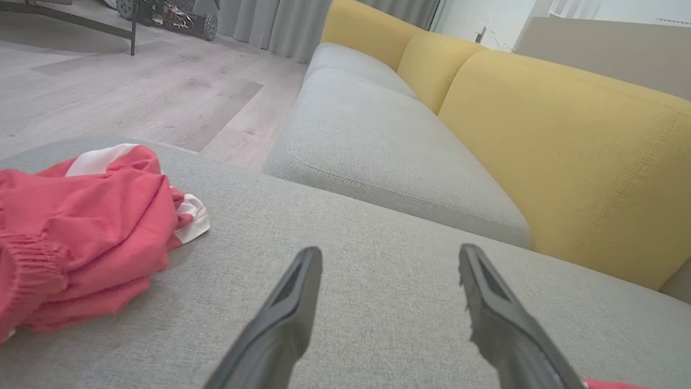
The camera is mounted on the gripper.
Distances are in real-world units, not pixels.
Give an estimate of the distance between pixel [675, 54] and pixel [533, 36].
around 32.6 in

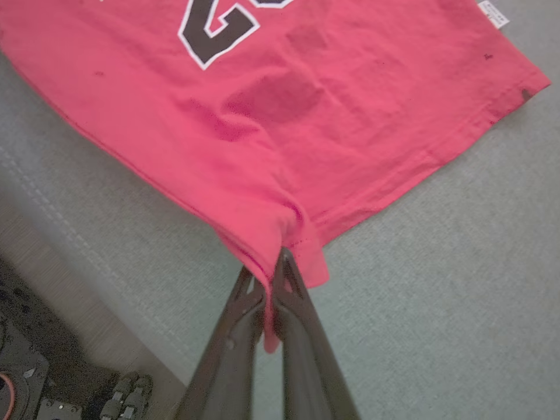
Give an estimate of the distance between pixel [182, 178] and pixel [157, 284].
around 3.0 in

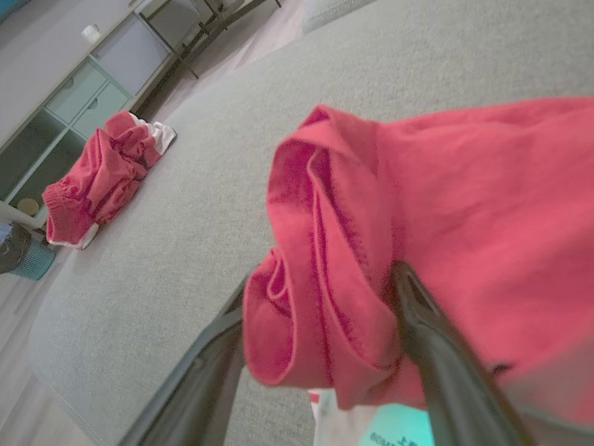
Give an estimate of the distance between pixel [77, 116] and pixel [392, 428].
around 91.6 in

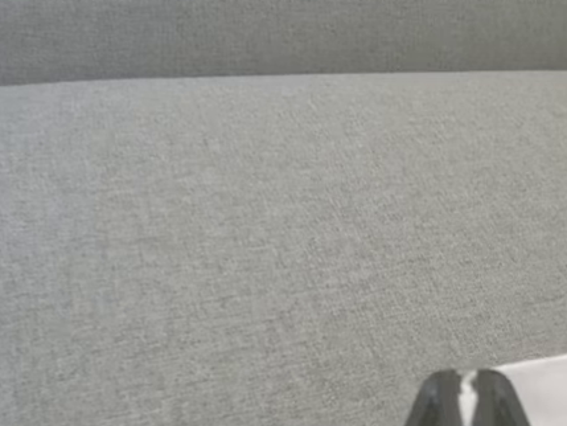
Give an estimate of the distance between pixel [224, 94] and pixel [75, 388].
around 6.3 in

